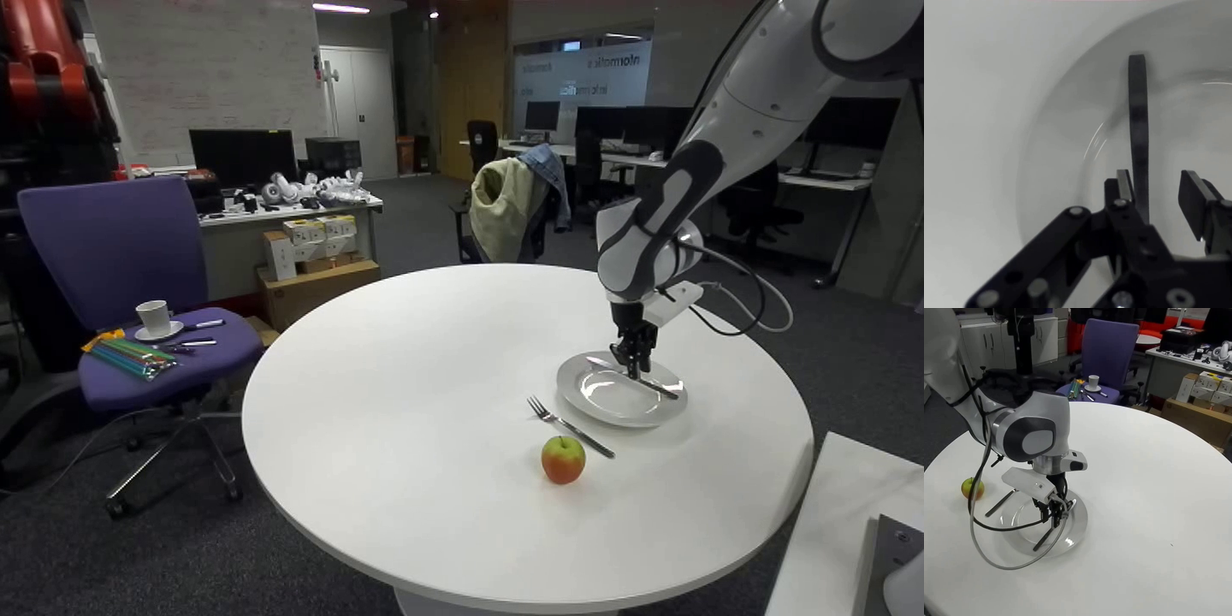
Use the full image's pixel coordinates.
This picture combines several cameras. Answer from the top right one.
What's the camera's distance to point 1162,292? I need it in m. 0.07 meters
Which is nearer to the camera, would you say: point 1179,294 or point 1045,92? Point 1179,294
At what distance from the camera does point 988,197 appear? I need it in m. 0.24 meters
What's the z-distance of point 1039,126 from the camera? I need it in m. 0.20 meters
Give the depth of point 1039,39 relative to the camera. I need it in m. 0.21 meters
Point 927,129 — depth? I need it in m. 0.24 meters
